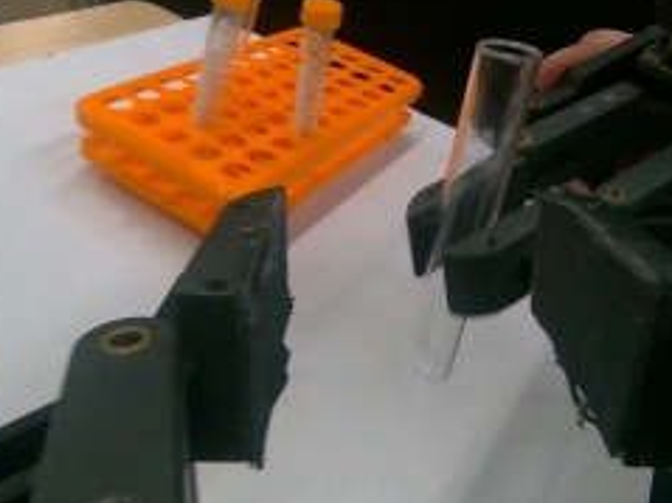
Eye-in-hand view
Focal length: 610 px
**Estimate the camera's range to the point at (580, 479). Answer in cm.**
Approx. 28.2 cm

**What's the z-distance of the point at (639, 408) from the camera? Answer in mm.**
Approx. 79 mm

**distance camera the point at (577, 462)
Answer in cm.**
Approx. 28.9 cm

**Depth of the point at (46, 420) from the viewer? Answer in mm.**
Approx. 72 mm

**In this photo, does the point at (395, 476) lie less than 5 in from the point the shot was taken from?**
No

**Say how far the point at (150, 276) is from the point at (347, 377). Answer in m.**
Approx. 0.116 m

